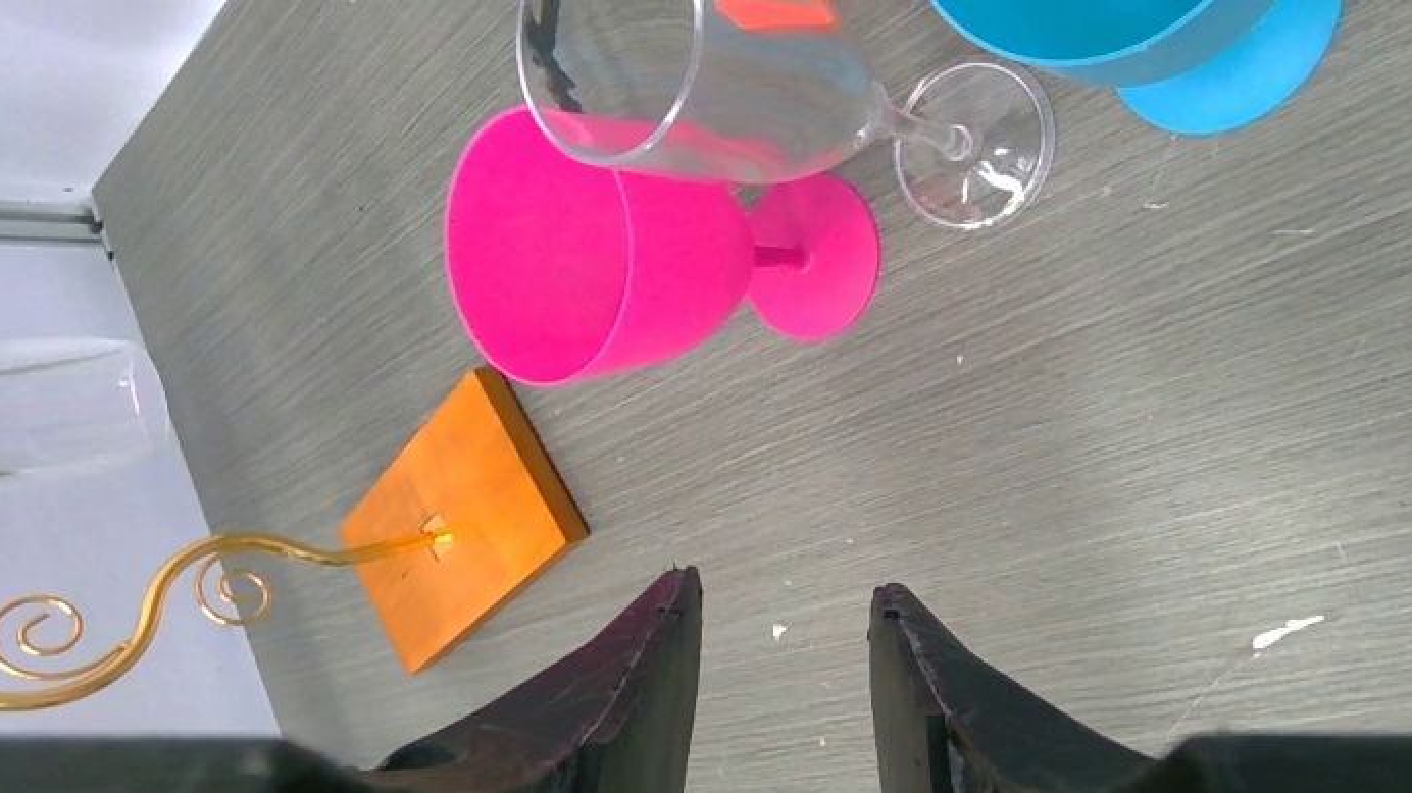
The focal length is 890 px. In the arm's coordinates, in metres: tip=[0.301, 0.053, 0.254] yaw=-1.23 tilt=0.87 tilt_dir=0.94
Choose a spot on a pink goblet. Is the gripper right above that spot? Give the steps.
Pink goblet: pixel (604, 259)
Where the gripper would land: (1129, 438)
Offset right in the picture ~ -0.156 m
Offset up in the picture ~ 0.065 m
Picture right, in the arm's axes = (cos(yaw), sin(yaw)) = (cos(-1.23), sin(-1.23)) = (0.334, -0.942)
Picture up, in the arm's axes = (-sin(yaw), cos(yaw)) = (0.942, 0.334)
Move = offset right * picture right + offset up * picture up = -0.156 * (0.334, -0.942) + 0.065 * (0.942, 0.334) = (0.009, 0.169) m
Goal = tip + move = (0.301, 0.053) + (0.009, 0.169) = (0.310, 0.222) m
Length of the move = sqrt(0.009**2 + 0.169**2) = 0.169 m
Lined up (within 0.02 m)? 0.169 >= 0.02, so no
